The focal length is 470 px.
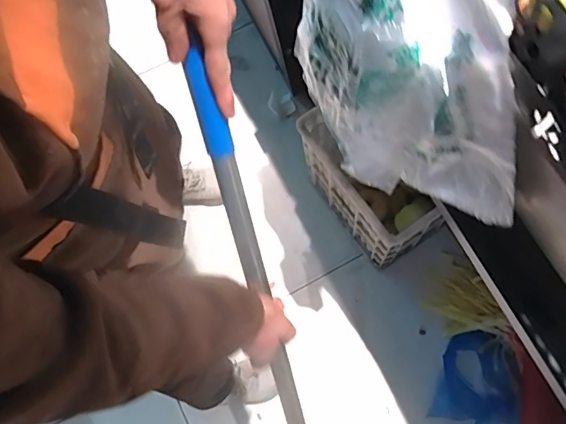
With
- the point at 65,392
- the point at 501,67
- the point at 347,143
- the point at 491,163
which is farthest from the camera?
the point at 347,143

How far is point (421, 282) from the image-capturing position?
1211 mm

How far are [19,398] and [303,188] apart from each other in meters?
1.092

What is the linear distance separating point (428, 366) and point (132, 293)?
95.4cm

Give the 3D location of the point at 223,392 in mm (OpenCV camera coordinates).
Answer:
(-130, 410, 1081)

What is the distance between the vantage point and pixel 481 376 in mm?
1097

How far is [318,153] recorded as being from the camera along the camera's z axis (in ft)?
3.496

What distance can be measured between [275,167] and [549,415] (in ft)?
3.012

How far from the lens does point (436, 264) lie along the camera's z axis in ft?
3.975

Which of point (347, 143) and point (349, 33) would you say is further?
point (347, 143)

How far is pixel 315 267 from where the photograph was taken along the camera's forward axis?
126.9 centimetres

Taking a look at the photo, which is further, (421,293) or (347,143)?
(421,293)

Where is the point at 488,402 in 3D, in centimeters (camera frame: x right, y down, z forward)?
(49.7, 46.0, 108.7)

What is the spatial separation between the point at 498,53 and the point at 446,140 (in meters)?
0.136

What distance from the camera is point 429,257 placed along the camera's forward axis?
1220 mm

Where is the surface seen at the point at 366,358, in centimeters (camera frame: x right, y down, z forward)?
(21.6, 37.1, 117.3)

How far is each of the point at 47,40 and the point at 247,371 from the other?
981 millimetres

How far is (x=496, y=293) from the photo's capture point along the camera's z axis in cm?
57.8

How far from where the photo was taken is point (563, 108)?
0.434m

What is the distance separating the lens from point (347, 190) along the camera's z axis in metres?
0.999

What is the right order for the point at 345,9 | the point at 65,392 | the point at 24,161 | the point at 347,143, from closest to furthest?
the point at 24,161 → the point at 65,392 → the point at 345,9 → the point at 347,143

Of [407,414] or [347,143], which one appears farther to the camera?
[407,414]

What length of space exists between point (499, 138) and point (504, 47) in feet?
0.318
